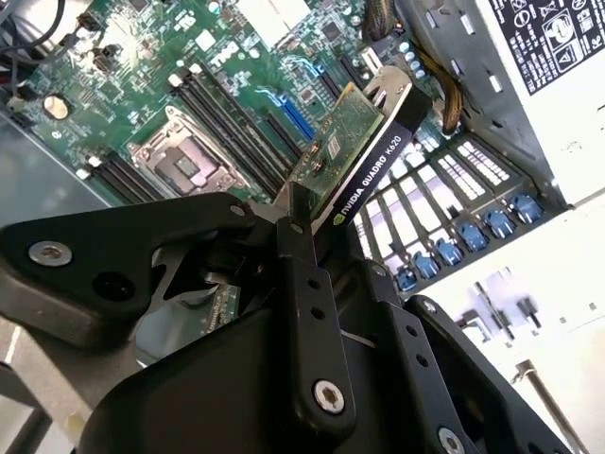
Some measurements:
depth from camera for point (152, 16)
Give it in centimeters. It's 30.4 centimeters away.
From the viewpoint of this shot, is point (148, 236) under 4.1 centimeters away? No
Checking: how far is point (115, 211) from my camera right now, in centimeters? It's 8.3 centimeters away.
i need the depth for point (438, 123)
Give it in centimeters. I'd estimate 34.9 centimeters.
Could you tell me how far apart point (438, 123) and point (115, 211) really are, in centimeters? It's about 32.9 centimeters.
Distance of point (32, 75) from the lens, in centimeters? 32.7 centimeters or so.
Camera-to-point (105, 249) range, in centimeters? Estimated at 7.2 centimeters.
